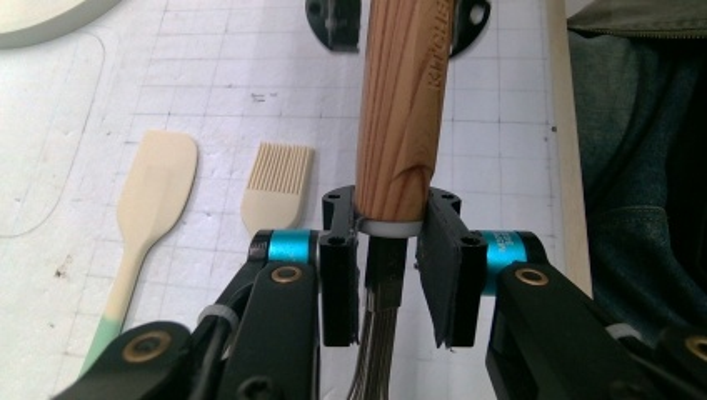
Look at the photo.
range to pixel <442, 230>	3.0 in
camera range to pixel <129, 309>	7.3 in
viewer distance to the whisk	3.1 in
